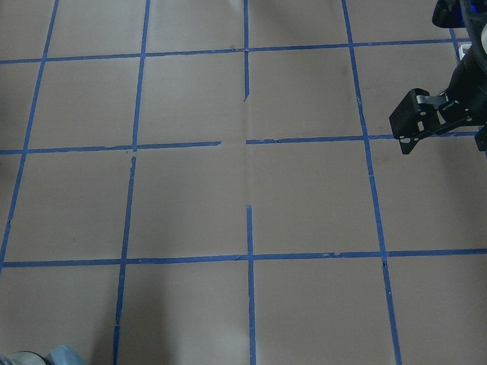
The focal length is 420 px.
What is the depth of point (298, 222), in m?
0.805
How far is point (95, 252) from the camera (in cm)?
80.2
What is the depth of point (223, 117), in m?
0.909
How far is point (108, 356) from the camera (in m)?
0.728
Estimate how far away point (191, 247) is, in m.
0.797
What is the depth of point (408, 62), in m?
0.944
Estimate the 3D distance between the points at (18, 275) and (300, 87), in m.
0.686
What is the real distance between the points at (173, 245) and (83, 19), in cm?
62.4
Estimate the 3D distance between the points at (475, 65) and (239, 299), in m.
0.560
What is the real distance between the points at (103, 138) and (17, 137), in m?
0.191
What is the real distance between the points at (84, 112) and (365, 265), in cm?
67.0
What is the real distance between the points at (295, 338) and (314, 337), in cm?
3.3
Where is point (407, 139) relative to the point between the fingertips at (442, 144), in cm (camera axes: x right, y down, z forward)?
-5.4, -0.6, -3.1
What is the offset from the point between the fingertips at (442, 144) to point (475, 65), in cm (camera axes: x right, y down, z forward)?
-4.1, -6.7, -14.4
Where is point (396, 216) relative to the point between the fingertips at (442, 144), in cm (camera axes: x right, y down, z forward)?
5.5, 13.5, 29.6
